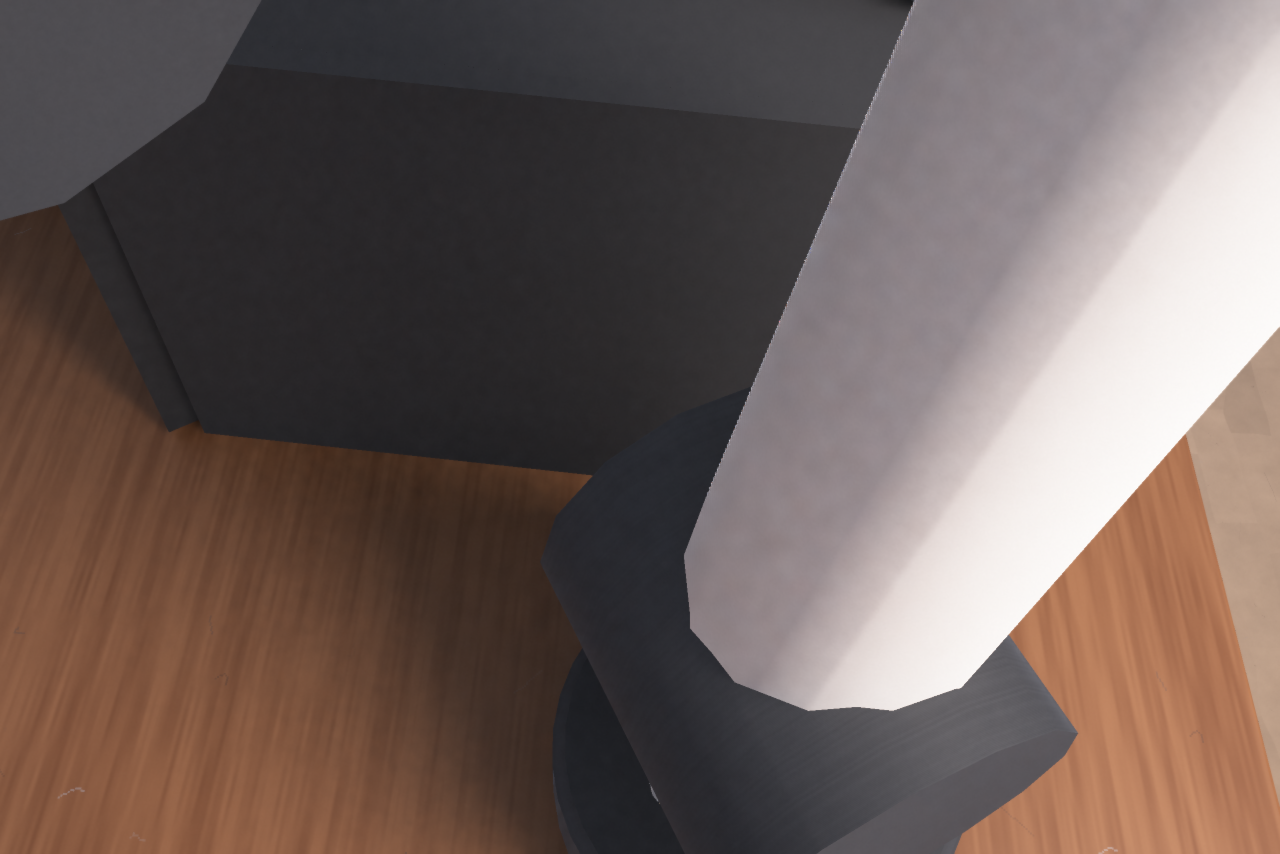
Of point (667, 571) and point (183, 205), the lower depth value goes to point (667, 571).
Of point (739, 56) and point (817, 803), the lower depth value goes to point (817, 803).
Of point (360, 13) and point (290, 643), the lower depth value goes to point (360, 13).
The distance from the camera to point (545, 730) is 42 cm.
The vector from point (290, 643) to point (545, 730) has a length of 10 cm.
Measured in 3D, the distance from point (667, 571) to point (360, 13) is 18 cm.
